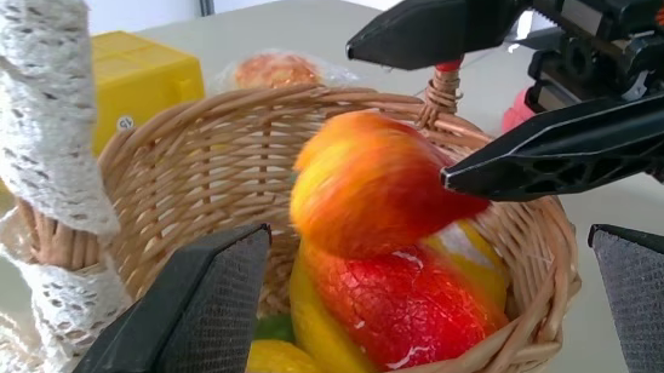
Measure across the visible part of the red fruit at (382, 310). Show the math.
Actual size ≈ 4.6 cm
Opposite edges: (351, 339), (440, 260)
Apparent size = √((440 − 351)² + (339 − 260)²) = 119 px
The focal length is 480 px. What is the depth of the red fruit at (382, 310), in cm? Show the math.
Distance from the camera = focal length × actual size ÷ apparent size = 480 × 4.6 ÷ 119 = 18.6 cm
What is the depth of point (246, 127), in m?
0.26
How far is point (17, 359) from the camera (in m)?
0.12
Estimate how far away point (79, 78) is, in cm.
8.6
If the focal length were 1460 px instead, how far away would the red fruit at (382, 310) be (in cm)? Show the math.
Distance from the camera = focal length × actual size ÷ apparent size = 1460 × 4.6 ÷ 119 = 56.4 cm
